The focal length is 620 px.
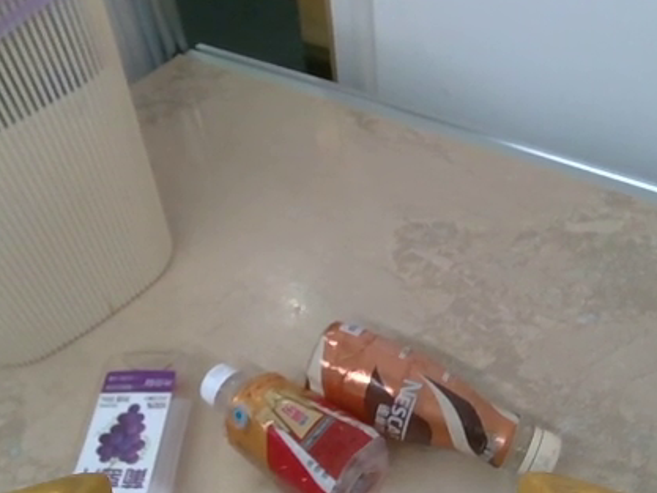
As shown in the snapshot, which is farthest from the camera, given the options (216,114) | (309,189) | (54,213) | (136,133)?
(216,114)

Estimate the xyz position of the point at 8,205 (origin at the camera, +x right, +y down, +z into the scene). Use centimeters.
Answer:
(-21.2, -2.7, 40.5)

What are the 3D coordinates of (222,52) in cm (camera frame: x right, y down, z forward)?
(-14.6, -26.7, 86.5)

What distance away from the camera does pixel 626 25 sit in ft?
1.926

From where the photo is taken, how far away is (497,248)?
0.543 metres

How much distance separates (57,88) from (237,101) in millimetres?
383

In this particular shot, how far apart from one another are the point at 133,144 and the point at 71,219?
0.076 meters

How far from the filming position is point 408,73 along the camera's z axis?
0.784 metres

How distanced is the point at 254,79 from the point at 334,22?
4.95 inches

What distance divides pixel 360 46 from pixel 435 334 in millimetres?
460

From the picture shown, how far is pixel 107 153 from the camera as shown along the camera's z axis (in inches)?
17.76

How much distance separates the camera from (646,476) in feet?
1.272

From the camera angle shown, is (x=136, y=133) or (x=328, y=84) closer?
(x=136, y=133)

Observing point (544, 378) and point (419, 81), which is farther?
point (419, 81)

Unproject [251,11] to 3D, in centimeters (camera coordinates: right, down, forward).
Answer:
(-35.1, -105.9, 284.8)

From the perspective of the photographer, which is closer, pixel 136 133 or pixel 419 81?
pixel 136 133

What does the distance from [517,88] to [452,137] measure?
4.07 inches

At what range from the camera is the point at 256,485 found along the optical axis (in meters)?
0.408

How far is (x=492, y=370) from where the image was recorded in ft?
1.493

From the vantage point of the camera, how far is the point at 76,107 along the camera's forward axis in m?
0.411

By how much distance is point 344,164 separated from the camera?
65.2 centimetres

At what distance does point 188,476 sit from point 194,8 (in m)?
2.894

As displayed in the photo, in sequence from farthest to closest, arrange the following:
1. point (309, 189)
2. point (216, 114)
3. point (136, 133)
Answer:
point (216, 114) → point (309, 189) → point (136, 133)
